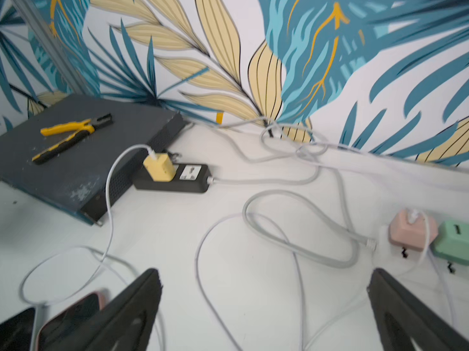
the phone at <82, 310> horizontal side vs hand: left
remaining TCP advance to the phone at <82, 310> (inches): 4.3
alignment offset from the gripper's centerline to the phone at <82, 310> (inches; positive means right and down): -9.7, 8.4
